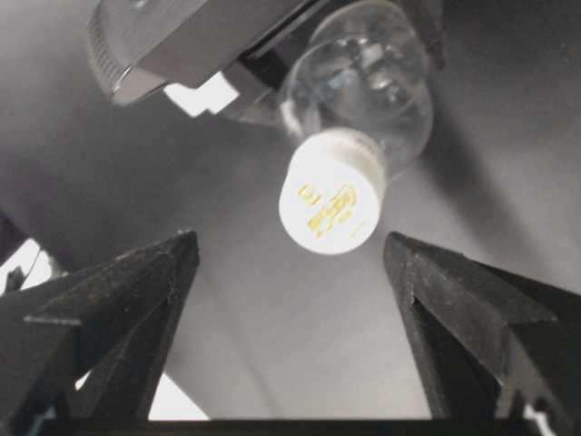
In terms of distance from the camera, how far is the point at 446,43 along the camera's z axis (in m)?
0.34

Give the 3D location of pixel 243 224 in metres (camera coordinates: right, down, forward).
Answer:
(-0.031, -0.001, 0.421)

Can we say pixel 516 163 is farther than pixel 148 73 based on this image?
Yes

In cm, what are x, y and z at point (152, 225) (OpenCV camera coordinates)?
(-10.0, -0.1, 43.7)

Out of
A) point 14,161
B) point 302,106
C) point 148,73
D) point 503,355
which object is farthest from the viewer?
point 14,161

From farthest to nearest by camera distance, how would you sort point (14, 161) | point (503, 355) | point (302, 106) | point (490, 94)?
point (14, 161)
point (490, 94)
point (302, 106)
point (503, 355)

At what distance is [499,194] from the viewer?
0.37 meters

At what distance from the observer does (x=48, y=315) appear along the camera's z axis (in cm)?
9.1

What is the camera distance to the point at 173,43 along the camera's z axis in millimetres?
171

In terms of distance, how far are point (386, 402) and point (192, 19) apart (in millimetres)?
389

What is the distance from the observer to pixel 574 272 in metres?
0.39

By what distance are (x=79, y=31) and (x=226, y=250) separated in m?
0.18

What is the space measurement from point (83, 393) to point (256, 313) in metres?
0.34

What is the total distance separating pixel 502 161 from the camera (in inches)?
14.27

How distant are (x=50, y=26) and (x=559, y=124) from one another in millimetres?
320

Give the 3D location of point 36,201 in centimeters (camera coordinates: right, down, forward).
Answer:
(-18.9, -1.9, 44.7)

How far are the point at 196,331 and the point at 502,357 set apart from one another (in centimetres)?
40.6

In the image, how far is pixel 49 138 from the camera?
0.42m

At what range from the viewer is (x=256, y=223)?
0.42 meters

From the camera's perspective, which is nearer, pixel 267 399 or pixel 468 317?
pixel 468 317

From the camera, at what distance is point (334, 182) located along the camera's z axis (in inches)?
6.94

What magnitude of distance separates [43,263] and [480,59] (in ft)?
1.18

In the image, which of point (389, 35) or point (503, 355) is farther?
point (389, 35)
